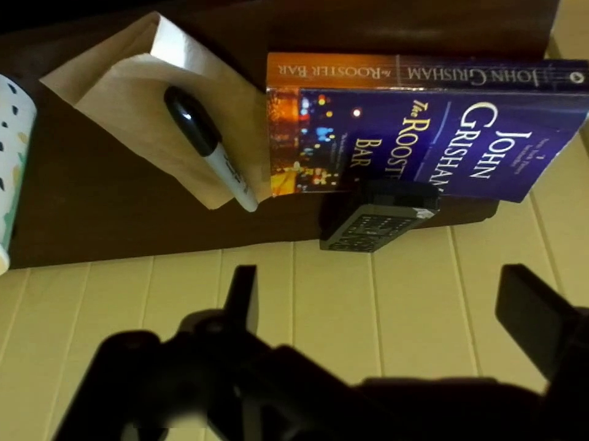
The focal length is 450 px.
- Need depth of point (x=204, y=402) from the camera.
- approximately 0.115 meters
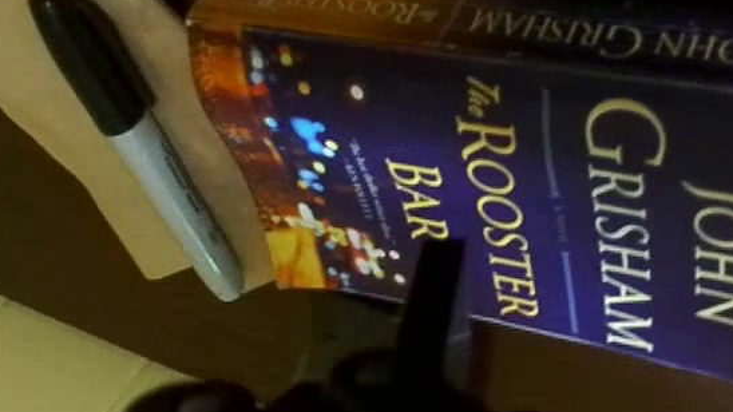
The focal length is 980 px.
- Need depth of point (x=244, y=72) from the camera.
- approximately 0.275 meters
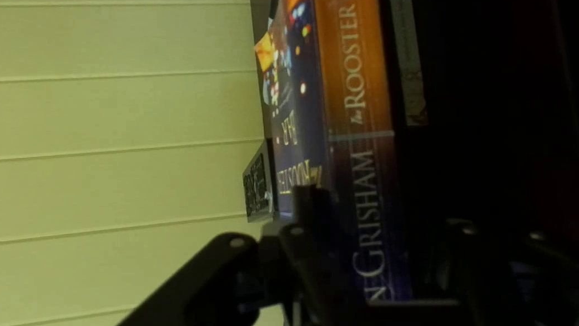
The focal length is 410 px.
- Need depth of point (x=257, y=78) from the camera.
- approximately 0.471 meters
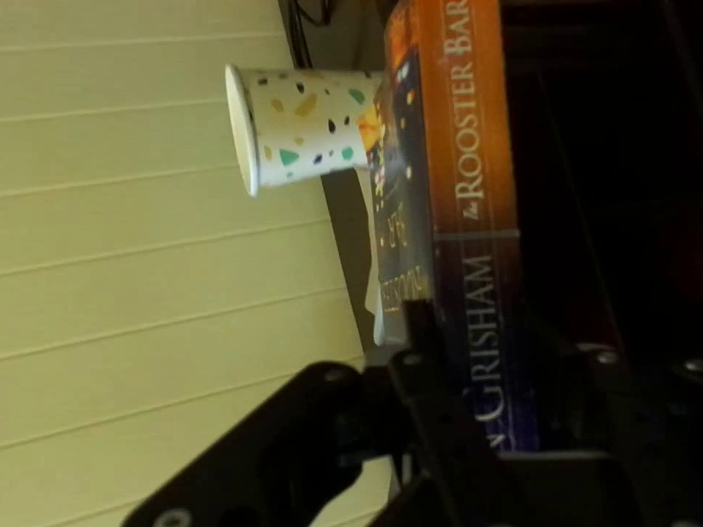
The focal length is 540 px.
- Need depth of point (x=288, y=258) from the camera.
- approximately 0.618 meters
